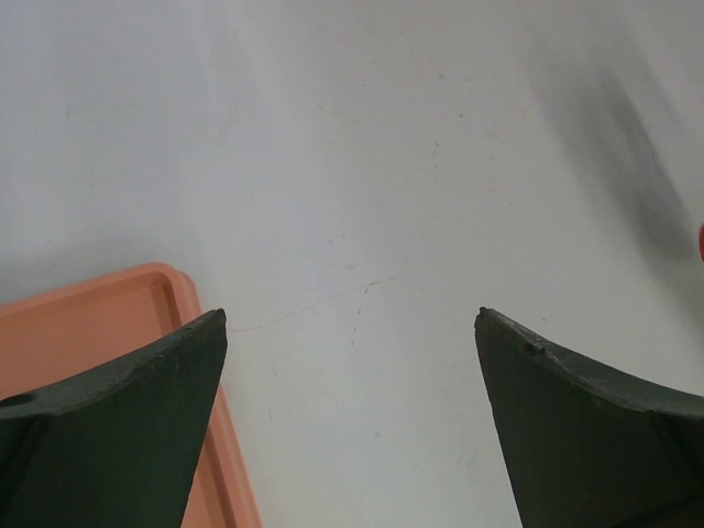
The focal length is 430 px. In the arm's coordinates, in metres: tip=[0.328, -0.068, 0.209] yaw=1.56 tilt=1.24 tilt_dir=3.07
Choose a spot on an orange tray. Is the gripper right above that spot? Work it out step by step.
Orange tray: pixel (59, 332)
Where the gripper would land: (315, 377)
Offset right in the picture ≈ -0.180 m
Offset up in the picture ≈ 0.027 m
Picture right, in the arm's axes = (cos(yaw), sin(yaw)) = (cos(1.56), sin(1.56)) = (0.011, 1.000)
Picture up, in the arm's axes = (-sin(yaw), cos(yaw)) = (-1.000, 0.011)
Move = offset right × picture right + offset up × picture up = -0.180 × (0.011, 1.000) + 0.027 × (-1.000, 0.011) = (-0.029, -0.180) m
Goal = tip + move = (0.328, -0.068) + (-0.029, -0.180) = (0.299, -0.248) m
Distance to move = √((-0.029)² + (-0.180)²) = 0.182 m
Lined up (within 0.02 m)? 0.182 ≥ 0.02, so no
